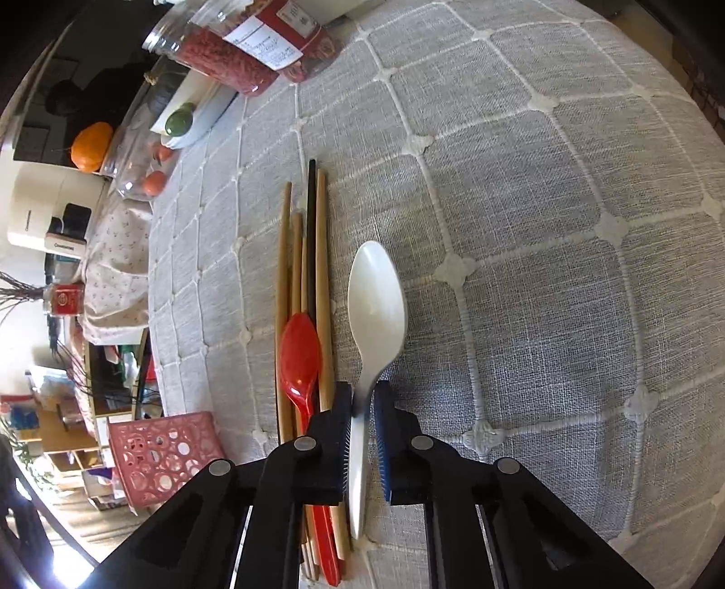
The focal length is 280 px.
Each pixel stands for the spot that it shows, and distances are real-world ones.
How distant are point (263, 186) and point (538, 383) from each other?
0.208 m

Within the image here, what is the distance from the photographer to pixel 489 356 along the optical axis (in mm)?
103

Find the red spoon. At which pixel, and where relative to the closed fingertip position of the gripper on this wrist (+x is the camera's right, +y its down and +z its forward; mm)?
(299,354), offset (-34, -19, 9)

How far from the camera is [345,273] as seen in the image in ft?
0.462

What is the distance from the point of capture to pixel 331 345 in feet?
0.463

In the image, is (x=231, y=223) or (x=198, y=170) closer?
(x=231, y=223)

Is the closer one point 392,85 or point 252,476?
point 252,476

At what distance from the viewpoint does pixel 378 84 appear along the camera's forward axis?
131mm

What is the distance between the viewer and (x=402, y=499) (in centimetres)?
6.6

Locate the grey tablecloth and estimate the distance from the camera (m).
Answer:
[544, 227], 0.091 m

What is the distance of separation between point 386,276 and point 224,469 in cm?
9.0

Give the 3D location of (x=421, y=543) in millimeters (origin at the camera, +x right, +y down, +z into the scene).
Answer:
(30, 119, 110)

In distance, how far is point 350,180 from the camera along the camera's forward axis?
0.463 ft

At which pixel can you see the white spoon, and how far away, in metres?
(376,295), 0.113 metres

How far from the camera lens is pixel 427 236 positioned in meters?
0.118

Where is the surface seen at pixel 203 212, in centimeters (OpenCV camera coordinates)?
(-16.1, -10.6, 23.1)

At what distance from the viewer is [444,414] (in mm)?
111

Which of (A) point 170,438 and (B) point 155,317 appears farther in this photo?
(B) point 155,317

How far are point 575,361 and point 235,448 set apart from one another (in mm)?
235

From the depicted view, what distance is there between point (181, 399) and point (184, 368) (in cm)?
4.3
